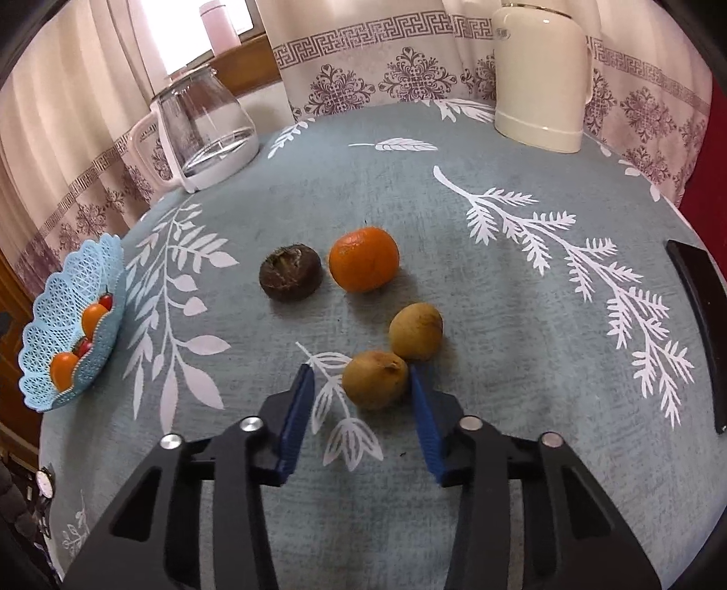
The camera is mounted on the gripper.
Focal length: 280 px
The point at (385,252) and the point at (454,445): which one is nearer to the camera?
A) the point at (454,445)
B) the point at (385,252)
A
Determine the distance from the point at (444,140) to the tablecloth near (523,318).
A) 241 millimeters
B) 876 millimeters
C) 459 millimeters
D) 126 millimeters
A
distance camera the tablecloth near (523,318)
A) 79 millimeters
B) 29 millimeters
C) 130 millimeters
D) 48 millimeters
C
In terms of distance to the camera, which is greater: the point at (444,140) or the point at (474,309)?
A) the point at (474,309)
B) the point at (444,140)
B
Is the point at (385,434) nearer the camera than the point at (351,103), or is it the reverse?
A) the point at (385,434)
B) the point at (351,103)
A
